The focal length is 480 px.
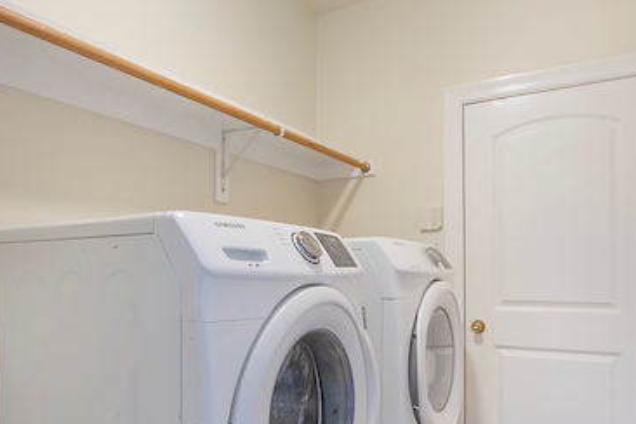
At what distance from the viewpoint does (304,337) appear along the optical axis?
113 centimetres

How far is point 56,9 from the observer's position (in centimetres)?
152

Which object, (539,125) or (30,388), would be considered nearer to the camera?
(30,388)

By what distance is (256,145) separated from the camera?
2.19 m

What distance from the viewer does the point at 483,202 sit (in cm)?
233

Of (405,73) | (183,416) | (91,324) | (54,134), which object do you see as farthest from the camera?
(405,73)

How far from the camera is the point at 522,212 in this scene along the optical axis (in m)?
2.24

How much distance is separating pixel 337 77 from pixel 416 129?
0.58 metres

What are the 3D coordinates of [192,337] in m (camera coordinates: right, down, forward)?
(-0.22, 0.22, 0.82)

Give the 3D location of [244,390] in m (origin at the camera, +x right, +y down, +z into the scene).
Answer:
(-0.13, 0.33, 0.84)

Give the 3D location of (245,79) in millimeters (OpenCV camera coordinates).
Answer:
(-333, -598, 2323)

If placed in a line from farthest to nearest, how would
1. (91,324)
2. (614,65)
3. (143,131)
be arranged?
(614,65) → (143,131) → (91,324)

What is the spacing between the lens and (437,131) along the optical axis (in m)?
2.49

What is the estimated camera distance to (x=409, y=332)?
5.02 ft

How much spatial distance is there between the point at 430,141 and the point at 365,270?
46.3 inches

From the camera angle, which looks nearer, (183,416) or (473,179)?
(183,416)

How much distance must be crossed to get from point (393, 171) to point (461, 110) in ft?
1.43

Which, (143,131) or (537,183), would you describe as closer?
(143,131)

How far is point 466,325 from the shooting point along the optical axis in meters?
2.28

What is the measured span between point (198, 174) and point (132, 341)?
1.14 meters

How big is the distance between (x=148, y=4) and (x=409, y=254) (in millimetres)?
1289

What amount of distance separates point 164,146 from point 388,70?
1357 millimetres

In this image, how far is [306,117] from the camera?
2.76 m
